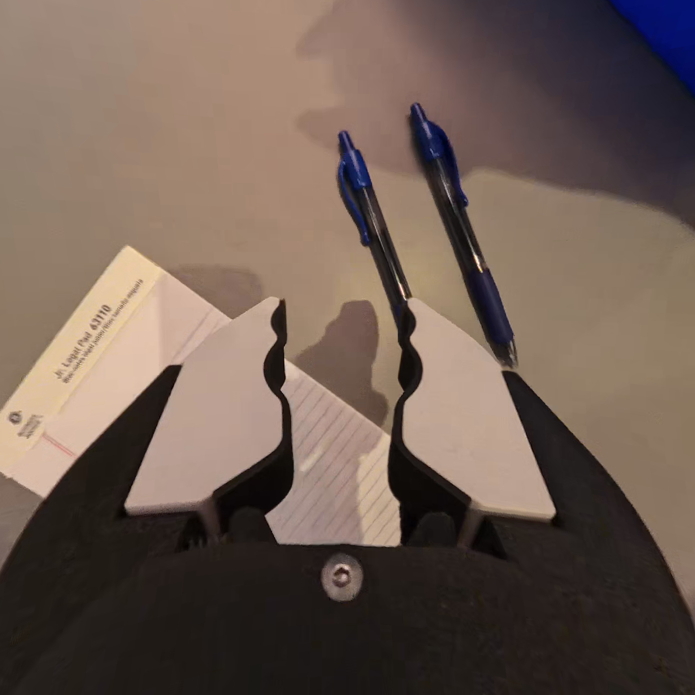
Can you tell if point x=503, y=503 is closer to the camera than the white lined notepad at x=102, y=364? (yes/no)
Yes.
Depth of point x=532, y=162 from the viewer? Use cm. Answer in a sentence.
The z-distance from the camera to point x=532, y=162 is 18.6 centimeters.
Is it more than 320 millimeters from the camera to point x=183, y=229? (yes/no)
No.
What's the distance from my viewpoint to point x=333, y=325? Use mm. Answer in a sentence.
The z-distance from the camera to point x=333, y=325 is 188 millimeters.
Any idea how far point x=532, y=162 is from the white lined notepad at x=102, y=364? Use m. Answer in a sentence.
The distance from point x=532, y=162 to the white lined notepad at x=102, y=364 is 0.245 meters.
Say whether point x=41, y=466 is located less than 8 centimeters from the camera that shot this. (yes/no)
No.
